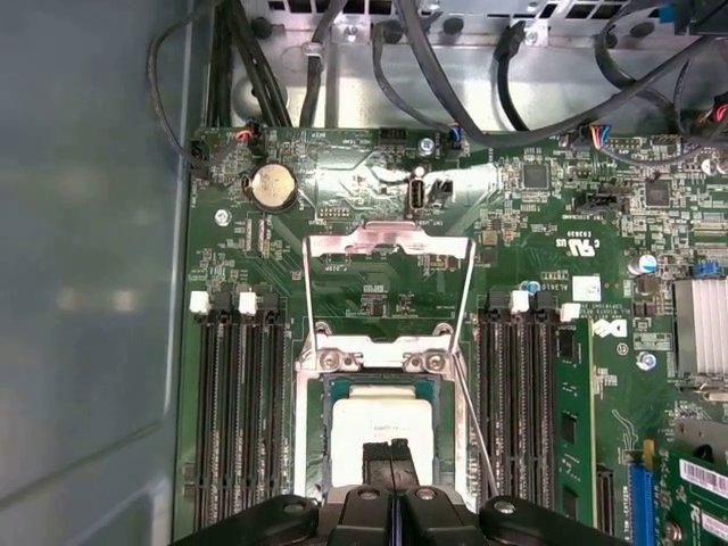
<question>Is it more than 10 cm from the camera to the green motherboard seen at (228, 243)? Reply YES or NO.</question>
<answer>YES</answer>
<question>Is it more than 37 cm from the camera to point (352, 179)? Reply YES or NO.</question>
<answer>NO</answer>
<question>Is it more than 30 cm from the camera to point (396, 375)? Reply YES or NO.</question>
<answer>NO</answer>
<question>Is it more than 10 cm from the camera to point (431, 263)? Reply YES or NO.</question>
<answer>YES</answer>
